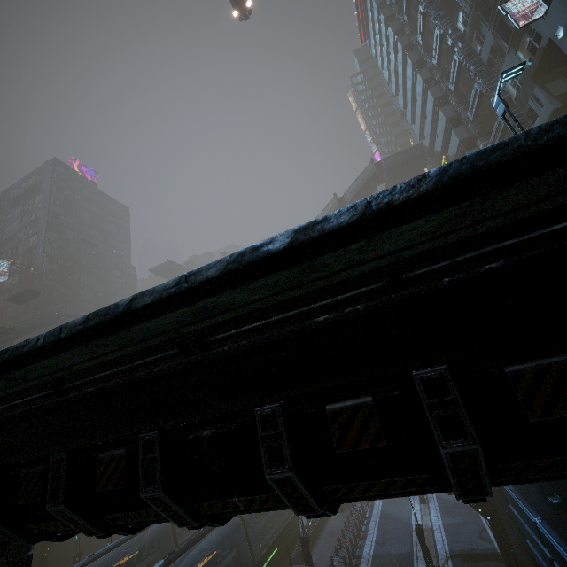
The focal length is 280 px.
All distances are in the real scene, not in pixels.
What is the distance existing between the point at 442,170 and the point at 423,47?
40.7m

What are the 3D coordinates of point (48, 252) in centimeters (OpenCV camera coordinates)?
(-3907, -522, 4709)

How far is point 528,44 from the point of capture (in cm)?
1956

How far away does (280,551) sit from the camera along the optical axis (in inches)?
820

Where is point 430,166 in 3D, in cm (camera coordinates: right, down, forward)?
(2217, -1762, 4288)

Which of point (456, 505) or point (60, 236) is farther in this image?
point (60, 236)

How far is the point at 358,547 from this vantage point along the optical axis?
21078mm

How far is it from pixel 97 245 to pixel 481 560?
66617mm

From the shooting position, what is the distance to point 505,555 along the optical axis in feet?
51.2

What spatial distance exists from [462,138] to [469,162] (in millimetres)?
33136

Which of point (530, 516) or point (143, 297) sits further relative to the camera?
point (530, 516)

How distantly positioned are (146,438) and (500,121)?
30.5 meters

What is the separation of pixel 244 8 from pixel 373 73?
4803 centimetres

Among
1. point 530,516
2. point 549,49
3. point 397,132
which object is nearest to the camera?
point 530,516

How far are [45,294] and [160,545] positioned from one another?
4065 cm

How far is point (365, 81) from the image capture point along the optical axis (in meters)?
67.1

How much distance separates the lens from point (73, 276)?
51.1 meters

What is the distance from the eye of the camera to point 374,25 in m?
40.7

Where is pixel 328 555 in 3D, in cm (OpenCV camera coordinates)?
(335, 2034, 2123)

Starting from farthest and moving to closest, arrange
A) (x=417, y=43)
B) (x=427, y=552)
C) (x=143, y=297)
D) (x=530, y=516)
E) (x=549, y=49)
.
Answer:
(x=417, y=43) → (x=549, y=49) → (x=427, y=552) → (x=530, y=516) → (x=143, y=297)

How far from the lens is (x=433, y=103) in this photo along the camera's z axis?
2988 cm

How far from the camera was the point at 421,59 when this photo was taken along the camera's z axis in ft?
103

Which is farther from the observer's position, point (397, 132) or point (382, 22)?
point (397, 132)
